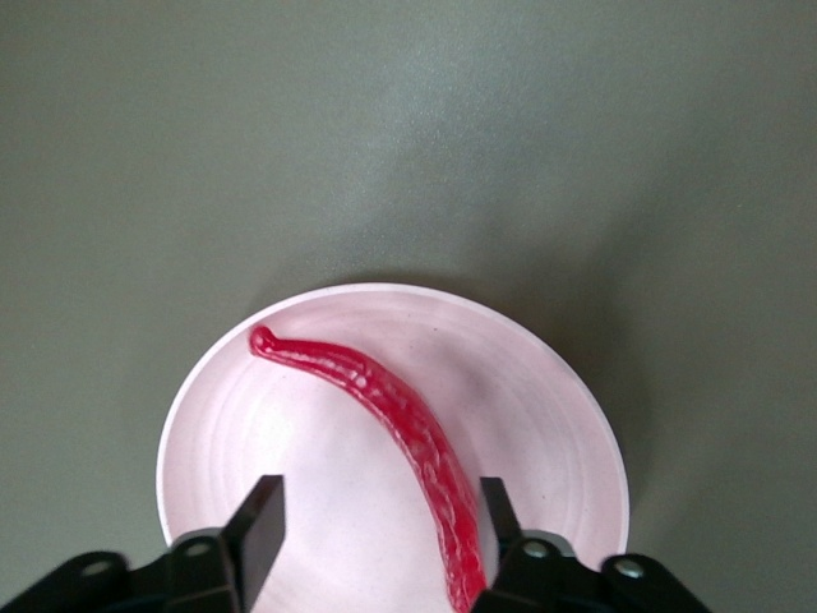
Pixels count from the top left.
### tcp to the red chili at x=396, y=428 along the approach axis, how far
43 millimeters

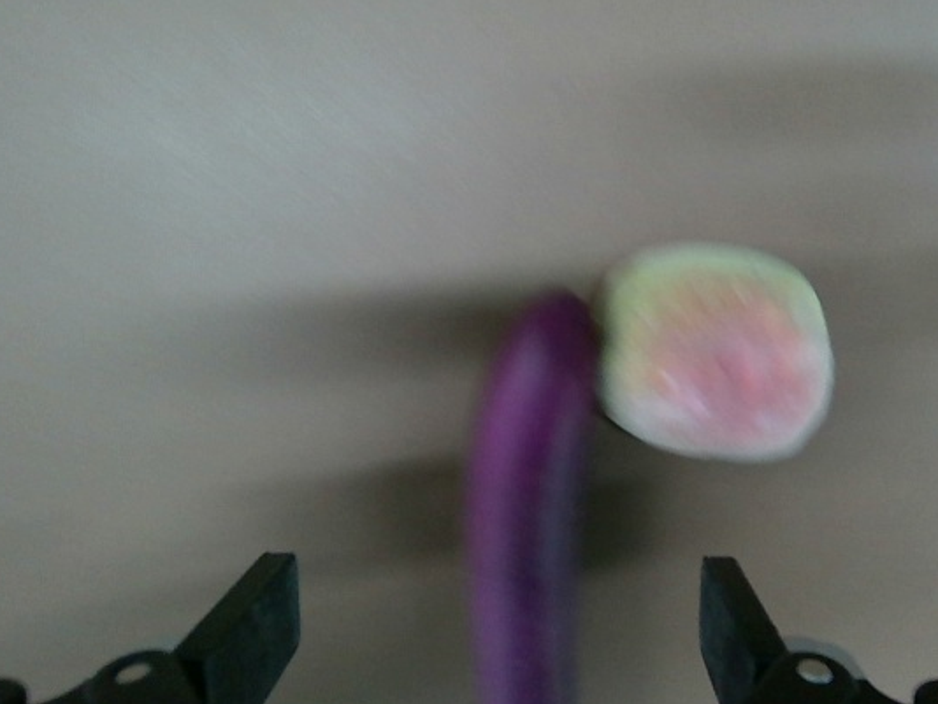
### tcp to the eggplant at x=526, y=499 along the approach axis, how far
54 millimeters

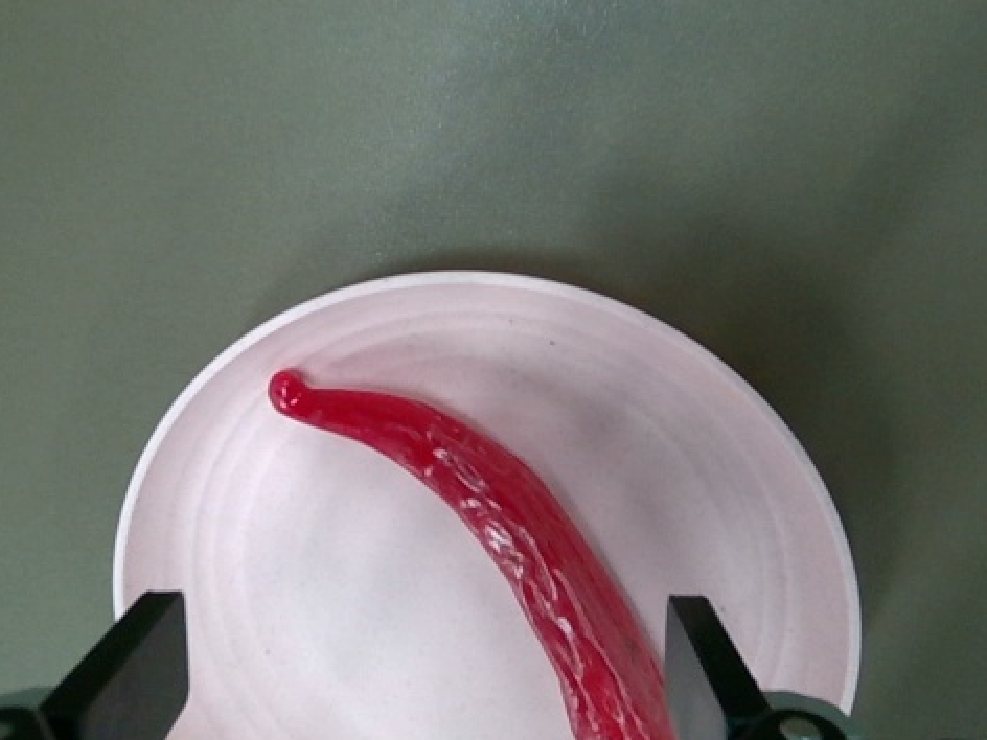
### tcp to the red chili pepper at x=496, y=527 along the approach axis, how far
44 millimeters

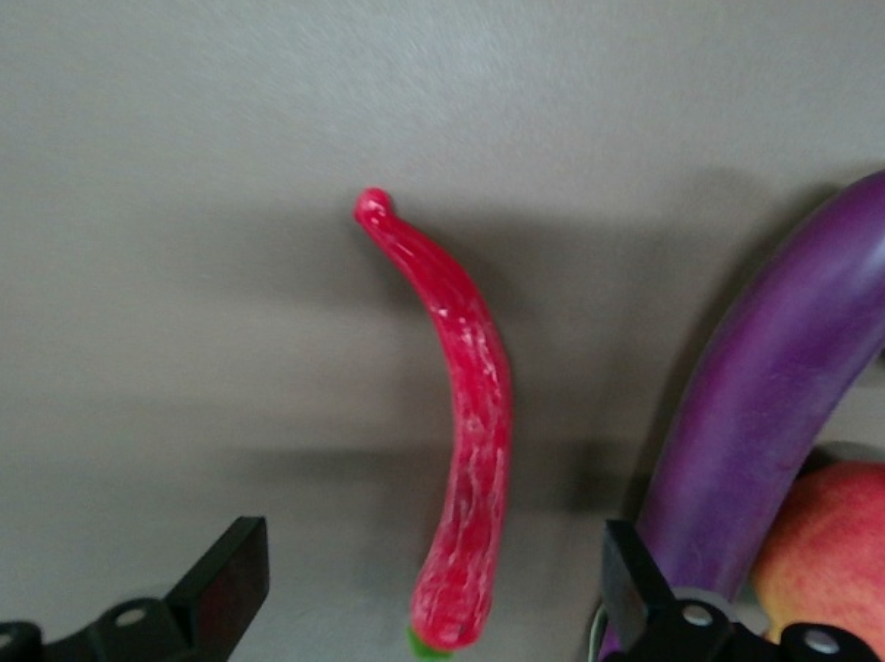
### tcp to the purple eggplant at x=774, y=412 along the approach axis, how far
7 millimeters

